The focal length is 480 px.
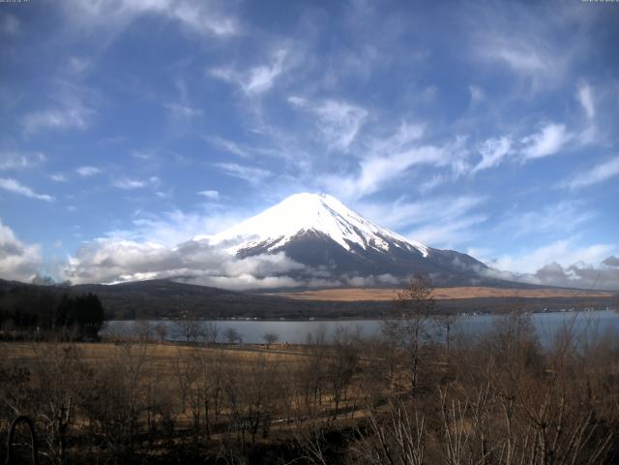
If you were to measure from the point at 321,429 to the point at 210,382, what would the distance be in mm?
7396

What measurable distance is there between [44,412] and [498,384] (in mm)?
17699

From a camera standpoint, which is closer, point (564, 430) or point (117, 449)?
point (564, 430)

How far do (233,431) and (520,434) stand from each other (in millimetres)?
21419

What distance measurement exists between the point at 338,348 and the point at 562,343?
3614 cm

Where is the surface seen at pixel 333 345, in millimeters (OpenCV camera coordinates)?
(2128, 10117, 43344)

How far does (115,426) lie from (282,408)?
11400 mm

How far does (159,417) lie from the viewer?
27.9 m

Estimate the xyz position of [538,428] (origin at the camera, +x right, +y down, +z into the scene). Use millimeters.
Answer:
(2253, 1929, 4754)

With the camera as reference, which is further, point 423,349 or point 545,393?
point 423,349

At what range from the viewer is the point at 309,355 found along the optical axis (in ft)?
132

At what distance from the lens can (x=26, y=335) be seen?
94.7 ft

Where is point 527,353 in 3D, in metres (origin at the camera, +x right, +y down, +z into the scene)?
(6.08, 3.36, 13.47)

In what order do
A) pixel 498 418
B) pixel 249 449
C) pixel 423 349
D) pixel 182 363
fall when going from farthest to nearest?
pixel 182 363
pixel 423 349
pixel 249 449
pixel 498 418

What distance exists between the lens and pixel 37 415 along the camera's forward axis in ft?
57.0

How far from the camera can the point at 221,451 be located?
20969 millimetres

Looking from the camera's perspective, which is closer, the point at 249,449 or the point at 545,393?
the point at 545,393

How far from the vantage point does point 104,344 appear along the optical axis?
187 ft

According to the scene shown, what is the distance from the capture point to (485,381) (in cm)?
1098

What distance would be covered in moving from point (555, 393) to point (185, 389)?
1001 inches

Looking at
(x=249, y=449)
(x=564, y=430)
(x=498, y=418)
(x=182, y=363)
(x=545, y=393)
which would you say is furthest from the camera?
(x=182, y=363)

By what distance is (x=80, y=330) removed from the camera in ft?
212

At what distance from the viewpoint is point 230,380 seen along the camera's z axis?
2588cm
